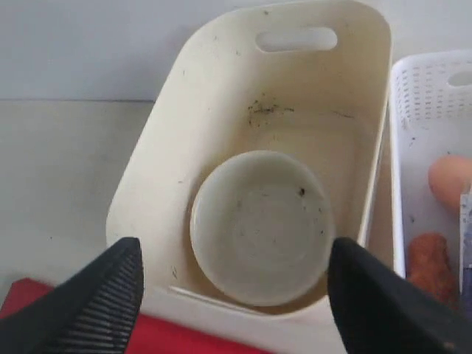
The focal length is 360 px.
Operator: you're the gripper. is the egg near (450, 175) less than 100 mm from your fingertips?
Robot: No.
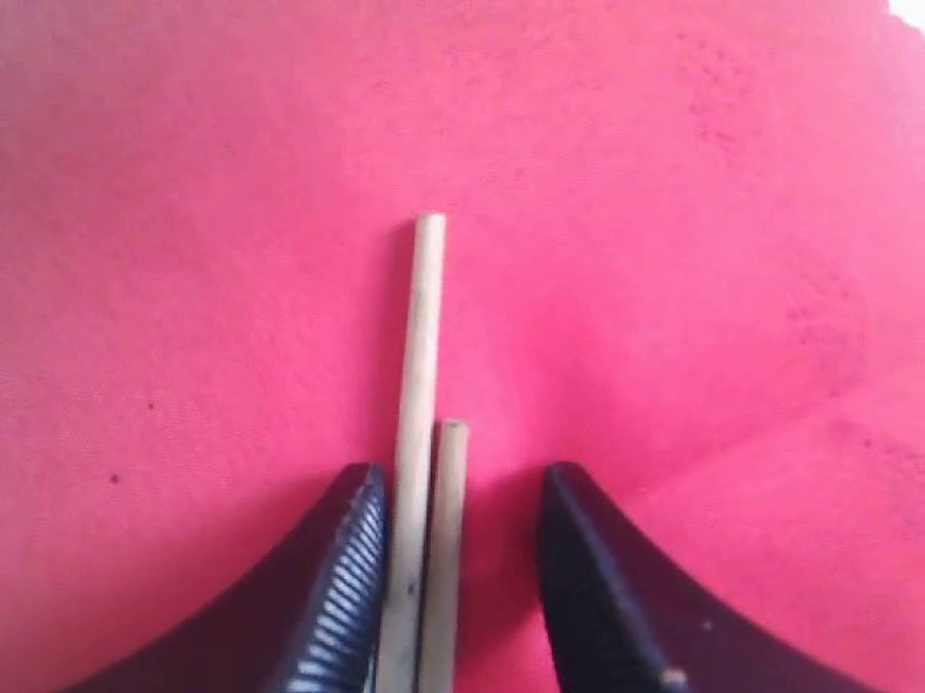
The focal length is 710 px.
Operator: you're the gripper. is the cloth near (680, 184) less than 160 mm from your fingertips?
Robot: Yes.
